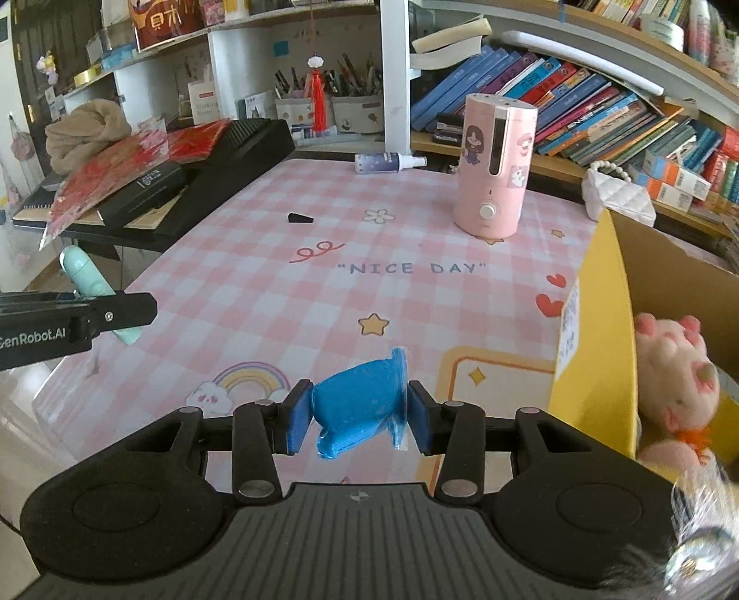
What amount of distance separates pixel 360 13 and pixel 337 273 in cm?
67.7

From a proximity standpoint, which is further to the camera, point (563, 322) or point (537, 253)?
point (537, 253)

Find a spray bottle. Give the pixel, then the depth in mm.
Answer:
(388, 163), 523 mm

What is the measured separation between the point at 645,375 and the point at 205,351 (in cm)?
36.0

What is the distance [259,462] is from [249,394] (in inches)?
7.82

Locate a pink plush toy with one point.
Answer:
(675,383)

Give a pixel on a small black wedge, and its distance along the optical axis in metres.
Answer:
[299,218], 0.430 metres

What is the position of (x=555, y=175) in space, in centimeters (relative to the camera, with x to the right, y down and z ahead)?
(34.0, -22.6, 48.9)

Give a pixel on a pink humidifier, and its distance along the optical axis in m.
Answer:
(494,166), 0.324 m

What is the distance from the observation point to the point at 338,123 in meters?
0.693

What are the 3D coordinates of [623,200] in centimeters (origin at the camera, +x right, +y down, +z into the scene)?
(40.7, -16.4, 39.2)

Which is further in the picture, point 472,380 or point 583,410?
point 472,380

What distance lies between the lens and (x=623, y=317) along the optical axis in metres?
0.137

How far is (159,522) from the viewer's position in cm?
4.3

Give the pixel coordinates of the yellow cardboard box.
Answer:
(596, 333)

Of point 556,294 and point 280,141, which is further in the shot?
point 280,141

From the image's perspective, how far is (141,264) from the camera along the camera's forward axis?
1.136 m

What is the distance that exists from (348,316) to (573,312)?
0.644 feet

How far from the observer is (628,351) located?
118 millimetres

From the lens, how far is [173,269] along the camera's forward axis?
1.222 feet

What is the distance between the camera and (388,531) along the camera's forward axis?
0.046m

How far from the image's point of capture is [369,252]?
376mm
